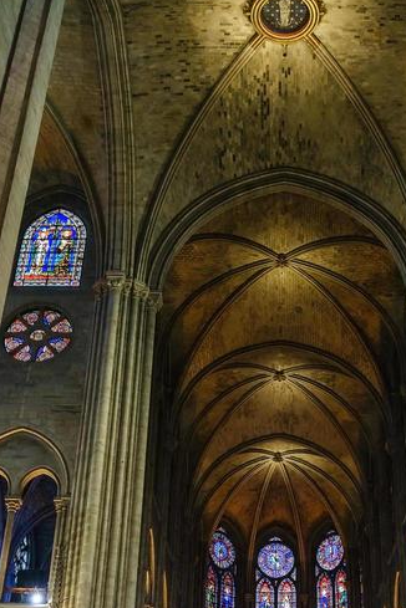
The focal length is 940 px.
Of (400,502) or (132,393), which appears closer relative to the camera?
(132,393)

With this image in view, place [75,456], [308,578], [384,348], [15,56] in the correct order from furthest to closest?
[308,578], [384,348], [75,456], [15,56]

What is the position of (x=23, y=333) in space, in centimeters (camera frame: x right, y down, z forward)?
(-469, 80, 2510)

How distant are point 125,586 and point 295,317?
15163 mm

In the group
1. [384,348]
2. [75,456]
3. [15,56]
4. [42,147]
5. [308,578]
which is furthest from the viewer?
[308,578]

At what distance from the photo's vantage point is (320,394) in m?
37.4

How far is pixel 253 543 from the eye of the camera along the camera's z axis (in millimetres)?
45745

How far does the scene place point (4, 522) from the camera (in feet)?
78.6

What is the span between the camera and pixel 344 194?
2698 cm

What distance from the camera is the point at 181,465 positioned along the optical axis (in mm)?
35720

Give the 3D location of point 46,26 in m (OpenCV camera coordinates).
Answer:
(-2.52, -4.50, 15.86)

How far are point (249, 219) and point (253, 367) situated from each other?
791cm

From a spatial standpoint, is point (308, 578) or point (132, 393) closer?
point (132, 393)

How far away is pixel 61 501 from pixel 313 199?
12722 millimetres

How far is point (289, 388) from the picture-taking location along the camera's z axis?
37895 millimetres

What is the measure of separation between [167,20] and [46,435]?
10871 mm

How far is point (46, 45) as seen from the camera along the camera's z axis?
15.8 meters

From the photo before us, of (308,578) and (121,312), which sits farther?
(308,578)

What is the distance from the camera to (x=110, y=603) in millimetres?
20177

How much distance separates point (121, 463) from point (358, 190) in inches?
419

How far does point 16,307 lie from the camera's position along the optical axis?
83.8 ft

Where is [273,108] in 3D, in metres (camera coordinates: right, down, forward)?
(2.00, -5.49, 26.74)

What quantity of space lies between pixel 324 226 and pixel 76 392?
35.1ft
